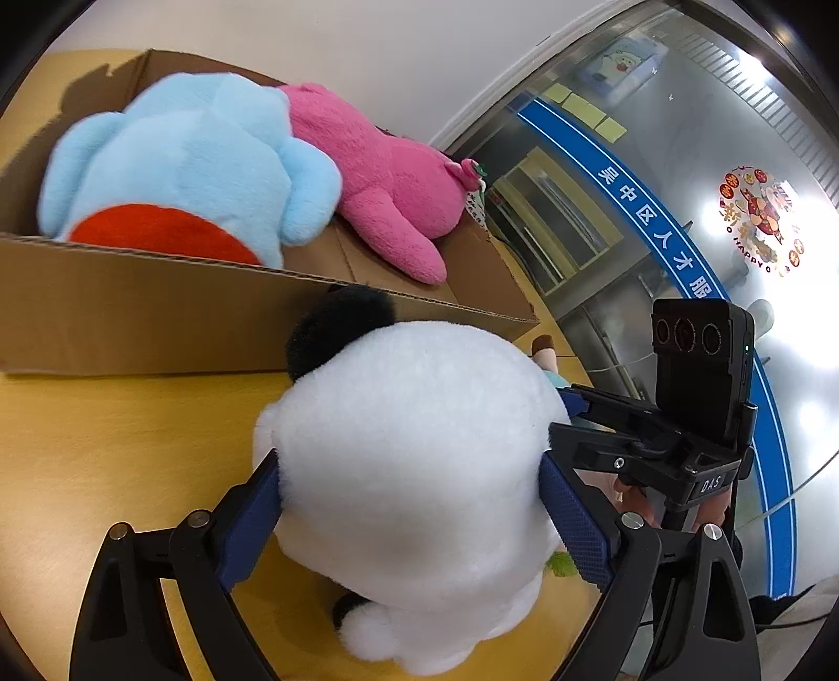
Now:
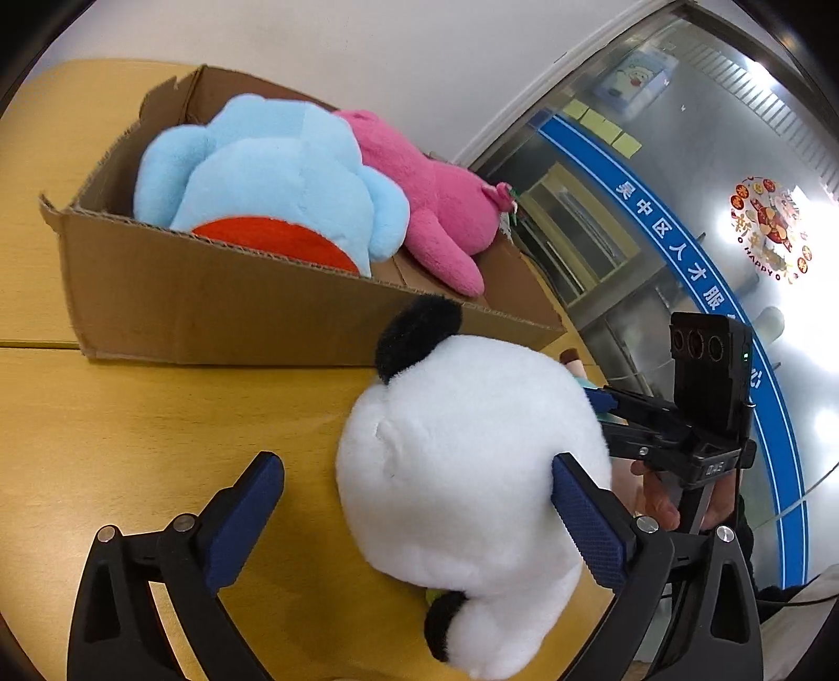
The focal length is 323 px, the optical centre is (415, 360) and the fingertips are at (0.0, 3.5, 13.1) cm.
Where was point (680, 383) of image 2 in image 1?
[665, 381]
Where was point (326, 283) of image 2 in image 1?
[207, 276]
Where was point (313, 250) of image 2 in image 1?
[190, 237]
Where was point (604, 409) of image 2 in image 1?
[573, 412]
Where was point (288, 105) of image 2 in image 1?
[210, 77]
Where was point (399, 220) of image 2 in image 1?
[326, 196]
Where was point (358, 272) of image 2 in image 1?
[256, 259]
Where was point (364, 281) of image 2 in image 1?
[255, 270]
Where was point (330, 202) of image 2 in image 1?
[220, 178]
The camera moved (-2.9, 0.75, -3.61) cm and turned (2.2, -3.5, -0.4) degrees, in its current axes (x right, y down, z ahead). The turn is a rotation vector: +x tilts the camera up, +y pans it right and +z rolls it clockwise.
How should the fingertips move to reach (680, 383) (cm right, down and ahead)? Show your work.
In image 1: (665, 381)
Lens distortion: too large to triangulate
Depth ≈ 19.8 cm
Right of the camera ≈ 21.7 cm
Down from the camera ≈ 1.9 cm
Offset = (right, down, depth) − fingertips = (21.7, 1.9, 19.8) − (0.0, 3.5, 13.1) = (21.7, -1.6, 6.7) cm
If I closed now, would that point be between the fingertips? no
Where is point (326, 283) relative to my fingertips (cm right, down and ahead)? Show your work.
In image 1: (207, 276)
Lens distortion: too large to triangulate
Depth ≈ 13.2 cm
Right of the camera ≈ -3.8 cm
Down from the camera ≈ -3.3 cm
Offset = (right, down, depth) − fingertips = (-3.8, -3.3, 13.2) − (0.0, 3.5, 13.1) = (-3.8, -6.8, 0.1) cm
If I closed now, would that point be between the fingertips? no
